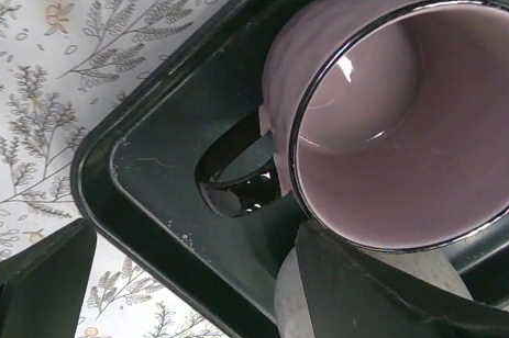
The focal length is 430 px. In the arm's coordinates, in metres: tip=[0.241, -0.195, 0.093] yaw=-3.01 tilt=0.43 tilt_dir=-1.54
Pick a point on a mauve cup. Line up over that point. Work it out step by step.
Mauve cup: at (406, 111)
Spot straight below the gripper: (188, 137)
Offset right in the image ≈ 0.101 m
Offset up in the image ≈ 0.022 m
Image right, in the arm's axes = (cos(yaw), sin(yaw)) = (cos(-3.01), sin(-3.01)) = (-0.991, -0.131)
Image up, in the arm's axes = (-sin(yaw), cos(yaw)) = (0.131, -0.991)
Move = offset right · image right + offset up · image up = 0.101 · (-0.991, -0.131) + 0.022 · (0.131, -0.991) = (-0.097, -0.035) m
Goal = tip + move = (0.241, -0.195) + (-0.097, -0.035) = (0.144, -0.230) m
Length of the move = √((-0.097)² + (-0.035)²) = 0.103 m
Lined up to begin with (within 0.02 m)? 0.103 ≥ 0.02, so no
